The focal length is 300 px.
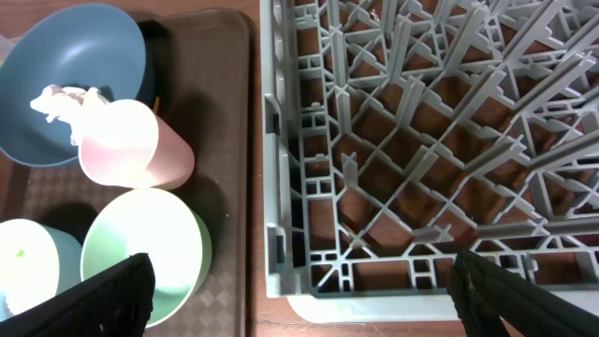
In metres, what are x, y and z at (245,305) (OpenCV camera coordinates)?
(-0.047, 0.129, 0.282)

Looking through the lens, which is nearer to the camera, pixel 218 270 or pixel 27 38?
pixel 218 270

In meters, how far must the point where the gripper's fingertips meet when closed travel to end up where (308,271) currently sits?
0.18

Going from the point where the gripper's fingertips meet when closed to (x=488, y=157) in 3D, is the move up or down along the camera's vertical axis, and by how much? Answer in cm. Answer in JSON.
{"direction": "up", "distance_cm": 4.2}

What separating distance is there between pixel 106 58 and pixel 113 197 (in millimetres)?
180

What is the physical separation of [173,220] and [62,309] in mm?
249

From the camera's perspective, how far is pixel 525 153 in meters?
0.26

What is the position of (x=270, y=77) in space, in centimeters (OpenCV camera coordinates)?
(-1.9, -6.7, 22.8)

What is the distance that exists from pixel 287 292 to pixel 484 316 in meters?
0.14

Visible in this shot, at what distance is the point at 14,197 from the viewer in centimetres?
36.6

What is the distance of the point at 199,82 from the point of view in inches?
14.08

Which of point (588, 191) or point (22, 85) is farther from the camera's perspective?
point (22, 85)

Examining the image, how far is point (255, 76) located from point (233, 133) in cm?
7.2

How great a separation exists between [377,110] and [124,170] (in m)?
0.24

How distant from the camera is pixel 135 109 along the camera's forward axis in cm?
26.1

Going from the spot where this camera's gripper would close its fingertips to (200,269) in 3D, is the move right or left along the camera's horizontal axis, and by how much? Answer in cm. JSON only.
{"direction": "left", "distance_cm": 8.1}

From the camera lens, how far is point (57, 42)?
1.230 feet

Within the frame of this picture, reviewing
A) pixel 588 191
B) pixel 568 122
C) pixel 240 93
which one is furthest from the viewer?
pixel 240 93

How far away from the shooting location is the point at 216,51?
0.36 metres

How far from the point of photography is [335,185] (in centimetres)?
28.7

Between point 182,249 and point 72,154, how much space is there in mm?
188

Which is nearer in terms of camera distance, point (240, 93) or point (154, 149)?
point (154, 149)

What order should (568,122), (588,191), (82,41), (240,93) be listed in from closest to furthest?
(588,191) < (568,122) < (240,93) < (82,41)

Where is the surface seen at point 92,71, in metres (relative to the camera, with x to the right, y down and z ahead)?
(-0.261, -0.122, 0.384)

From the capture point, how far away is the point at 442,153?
27.4 centimetres

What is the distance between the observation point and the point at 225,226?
1.007 feet

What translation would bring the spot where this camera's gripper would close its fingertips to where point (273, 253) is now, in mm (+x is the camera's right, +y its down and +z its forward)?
(-15, 23, 108)
